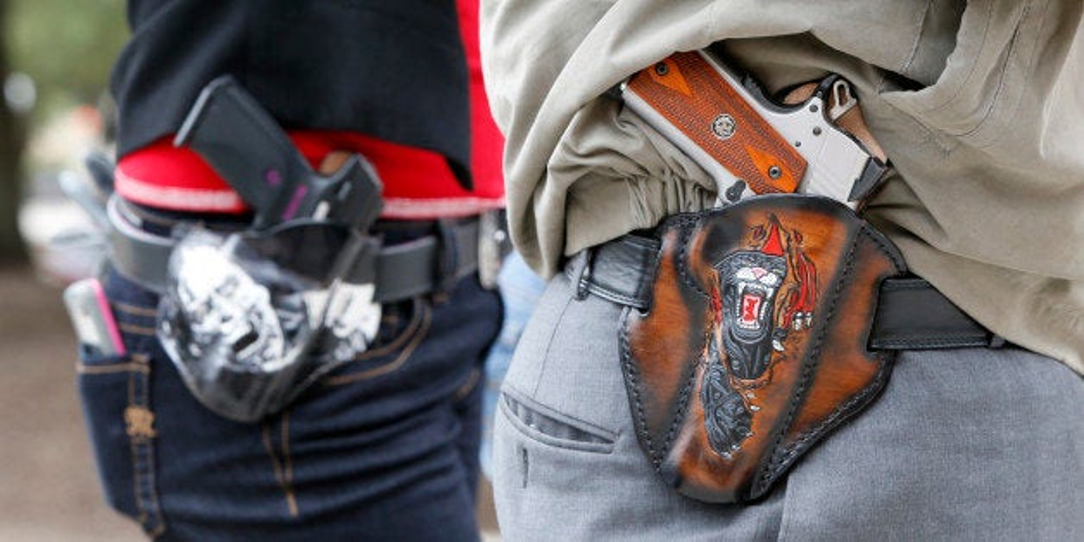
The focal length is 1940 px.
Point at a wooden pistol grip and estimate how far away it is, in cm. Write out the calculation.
Pixel: (718, 121)
Opposite edges: (651, 66), (796, 183)
Size in the image = sqrt((796 - 651)^2 + (183 - 66)^2) = 186 px
Real size ≈ 9.7 cm
Depth = focal length * real size / size in the image = 1940 * 9.7 / 186 = 101.2 cm
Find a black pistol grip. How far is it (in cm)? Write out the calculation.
Pixel: (247, 151)
Opposite edges: (201, 94), (299, 214)
Size in the image = sqrt((299 - 201)^2 + (214 - 94)^2) = 155 px
Real size ≈ 10.4 cm
Depth = focal length * real size / size in the image = 1940 * 10.4 / 155 = 130.2 cm
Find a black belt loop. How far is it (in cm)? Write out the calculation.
Pixel: (446, 256)
Opposite edges: (446, 294), (447, 220)
Size in the image = sqrt((447 - 446)^2 + (294 - 220)^2) = 74 px
Real size ≈ 5.2 cm
Depth = focal length * real size / size in the image = 1940 * 5.2 / 74 = 136.3 cm
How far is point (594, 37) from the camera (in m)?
1.025
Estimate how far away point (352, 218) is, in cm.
130.7
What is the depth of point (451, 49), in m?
1.337
